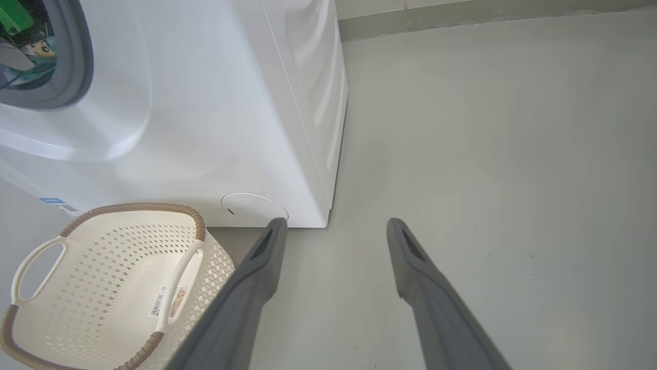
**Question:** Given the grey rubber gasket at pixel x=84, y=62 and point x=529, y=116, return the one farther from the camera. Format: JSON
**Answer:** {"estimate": "point x=529, y=116"}

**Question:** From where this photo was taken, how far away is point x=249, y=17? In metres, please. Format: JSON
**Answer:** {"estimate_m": 0.187}

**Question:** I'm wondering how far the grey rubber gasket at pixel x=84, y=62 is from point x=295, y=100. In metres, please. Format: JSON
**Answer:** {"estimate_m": 0.208}

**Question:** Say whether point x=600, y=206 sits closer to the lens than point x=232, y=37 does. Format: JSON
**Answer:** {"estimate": false}

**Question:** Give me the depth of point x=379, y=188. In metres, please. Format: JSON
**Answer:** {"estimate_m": 0.471}

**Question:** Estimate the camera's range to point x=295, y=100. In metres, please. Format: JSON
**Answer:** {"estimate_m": 0.277}

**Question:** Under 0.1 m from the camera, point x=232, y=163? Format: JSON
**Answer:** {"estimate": false}

